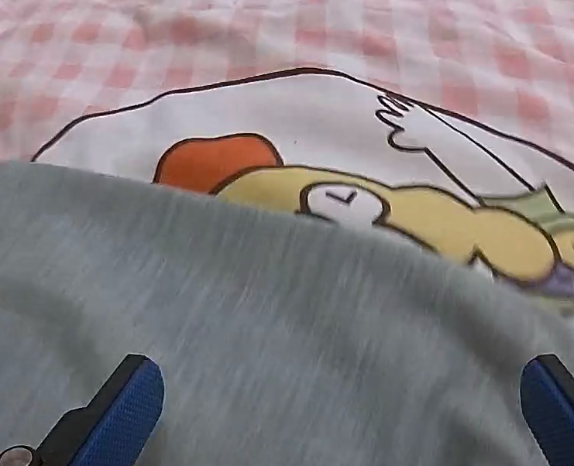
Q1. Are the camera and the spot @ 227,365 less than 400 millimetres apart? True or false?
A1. true

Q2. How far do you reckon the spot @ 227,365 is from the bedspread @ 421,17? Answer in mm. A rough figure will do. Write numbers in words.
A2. two hundred sixteen millimetres

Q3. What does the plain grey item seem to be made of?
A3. It seems to be made of soft fabric.

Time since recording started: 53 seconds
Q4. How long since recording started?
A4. It has been 53 seconds since recording started.

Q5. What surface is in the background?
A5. It is a printed cloth with a cartoon design and a pink and white checked pattern.

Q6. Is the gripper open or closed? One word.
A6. Open

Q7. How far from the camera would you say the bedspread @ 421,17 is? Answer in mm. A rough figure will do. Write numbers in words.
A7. two hundred forty-nine millimetres

